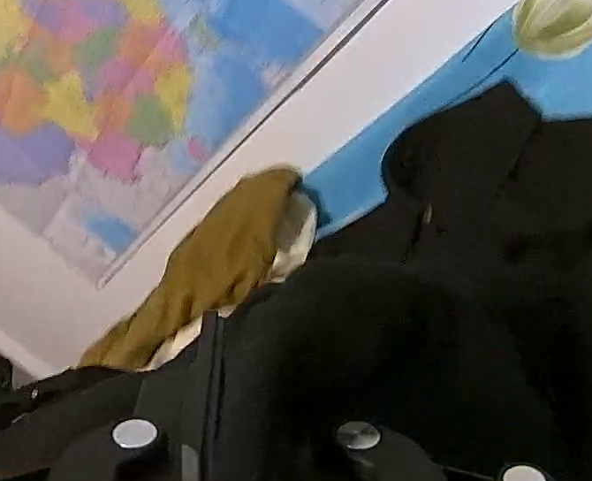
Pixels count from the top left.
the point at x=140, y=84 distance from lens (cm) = 67.3
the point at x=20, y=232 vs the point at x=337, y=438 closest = point at x=337, y=438
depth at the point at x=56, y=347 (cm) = 154.7
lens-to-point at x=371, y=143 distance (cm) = 60.8
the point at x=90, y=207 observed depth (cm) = 91.9
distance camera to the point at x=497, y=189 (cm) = 36.4
